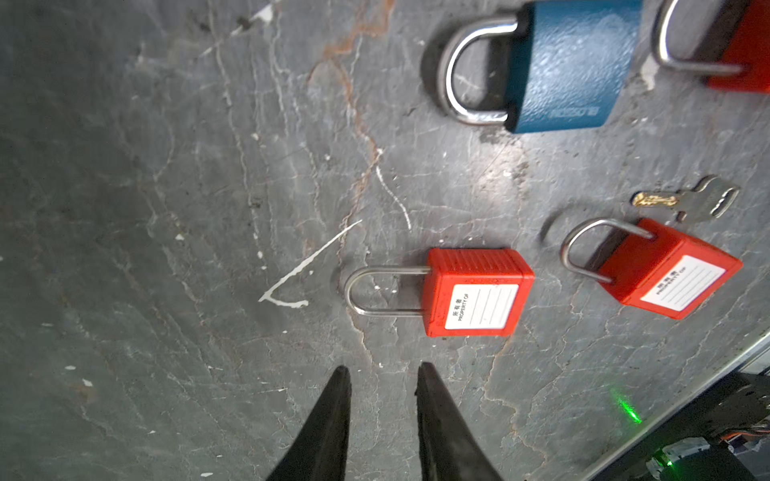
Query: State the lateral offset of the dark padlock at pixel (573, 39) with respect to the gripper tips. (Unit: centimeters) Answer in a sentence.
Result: Measured left/right from the fingertips, the dark padlock at pixel (573, 39) sits 6.1 centimeters right.
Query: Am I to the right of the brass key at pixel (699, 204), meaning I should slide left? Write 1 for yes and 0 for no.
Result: 0
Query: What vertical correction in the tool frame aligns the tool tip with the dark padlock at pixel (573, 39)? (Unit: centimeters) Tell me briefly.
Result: Move the gripper 9.9 centimeters up.
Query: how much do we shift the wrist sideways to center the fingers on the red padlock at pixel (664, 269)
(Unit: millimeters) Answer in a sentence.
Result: The horizontal offset in the image from the tool tip to the red padlock at pixel (664, 269) is 132 millimeters right.
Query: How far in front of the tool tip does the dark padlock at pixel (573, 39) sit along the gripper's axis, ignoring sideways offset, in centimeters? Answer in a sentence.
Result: The fingertips would draw level with the dark padlock at pixel (573, 39) after a forward move of 3.9 centimeters.
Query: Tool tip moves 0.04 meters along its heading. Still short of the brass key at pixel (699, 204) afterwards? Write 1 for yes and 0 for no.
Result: 1
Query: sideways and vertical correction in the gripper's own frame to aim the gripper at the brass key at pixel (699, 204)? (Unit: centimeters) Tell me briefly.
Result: The gripper should go 15.6 centimeters right and 3.8 centimeters up.
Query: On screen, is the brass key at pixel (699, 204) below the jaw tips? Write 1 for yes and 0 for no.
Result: 0.
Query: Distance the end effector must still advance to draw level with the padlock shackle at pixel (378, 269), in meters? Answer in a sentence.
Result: Projected onto the approach axis, the distance from the fingertips to the padlock shackle at pixel (378, 269) comes to 0.051 meters.
